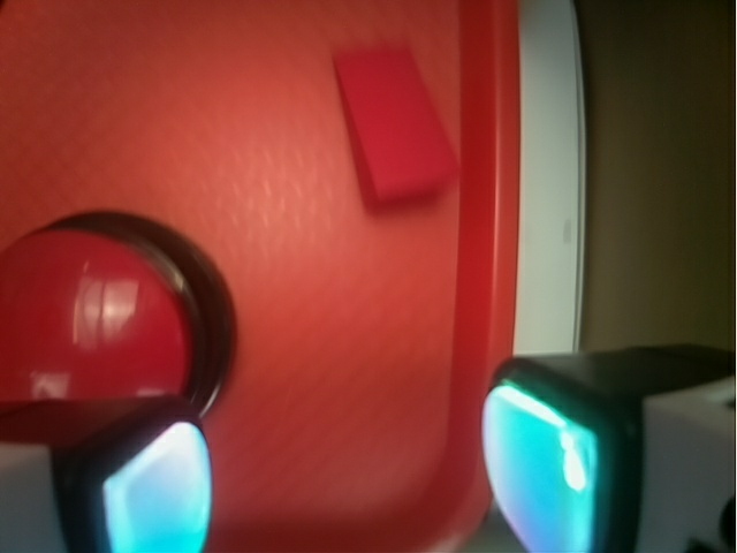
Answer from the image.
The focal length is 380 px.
- Let me know the depth of the spot at [218, 176]. (in mm)
- 152 mm
- For this image, determine the depth of the spot at [209, 176]. (in mm)
- 151 mm
- Depth of the spot at [103, 67] from the viewer? (in mm)
- 146 mm
- i need the depth for the spot at [218, 183]
(in mm)
- 152 mm
- For this image, determine the depth of the spot at [324, 201]. (in mm)
- 156 mm
- Estimate the distance between the camera and the spot at [341, 393]. (in mm)
- 157 mm
- How far does the camera sit from the spot at [198, 159]? (in mm)
- 151 mm
- Please compute the straight-line distance between the spot at [198, 159] and the spot at [218, 183]. (in mm)
- 13 mm
